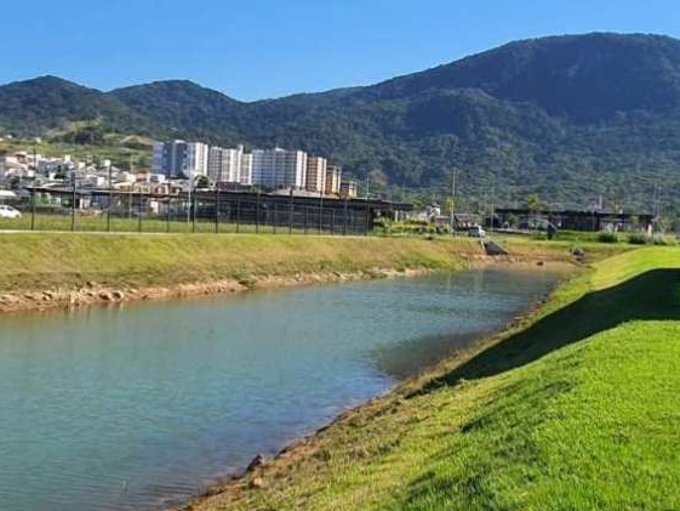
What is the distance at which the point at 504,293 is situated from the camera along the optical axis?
182 feet

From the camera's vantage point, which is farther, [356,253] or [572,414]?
[356,253]

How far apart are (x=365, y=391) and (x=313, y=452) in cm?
752

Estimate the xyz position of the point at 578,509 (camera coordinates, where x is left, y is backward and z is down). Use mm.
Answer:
(-1909, -7231, 2025)

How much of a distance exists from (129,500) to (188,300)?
95.0 feet

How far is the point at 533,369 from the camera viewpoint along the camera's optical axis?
15727 millimetres

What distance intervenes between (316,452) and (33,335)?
642 inches

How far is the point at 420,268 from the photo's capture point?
74.3 m

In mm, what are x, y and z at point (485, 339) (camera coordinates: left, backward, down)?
(-4945, -30644, 2843)

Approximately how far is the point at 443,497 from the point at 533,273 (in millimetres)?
71341

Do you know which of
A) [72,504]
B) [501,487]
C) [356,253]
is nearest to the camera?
[501,487]

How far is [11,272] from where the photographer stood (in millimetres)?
35667

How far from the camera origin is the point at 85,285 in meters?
38.1

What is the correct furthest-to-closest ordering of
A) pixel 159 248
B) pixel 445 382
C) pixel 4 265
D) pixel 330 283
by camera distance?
pixel 330 283, pixel 159 248, pixel 4 265, pixel 445 382

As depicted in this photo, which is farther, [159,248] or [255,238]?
[255,238]

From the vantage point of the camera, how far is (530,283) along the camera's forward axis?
65515mm

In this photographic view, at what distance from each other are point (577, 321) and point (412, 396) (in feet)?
31.6

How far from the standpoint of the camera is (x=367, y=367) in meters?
25.4

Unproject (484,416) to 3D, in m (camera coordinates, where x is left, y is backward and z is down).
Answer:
(-1.95, -12.20, 2.18)

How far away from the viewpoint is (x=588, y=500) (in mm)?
7412

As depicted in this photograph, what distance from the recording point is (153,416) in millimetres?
17739

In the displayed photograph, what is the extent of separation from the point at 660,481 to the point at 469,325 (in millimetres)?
29137

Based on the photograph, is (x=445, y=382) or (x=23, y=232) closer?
(x=445, y=382)
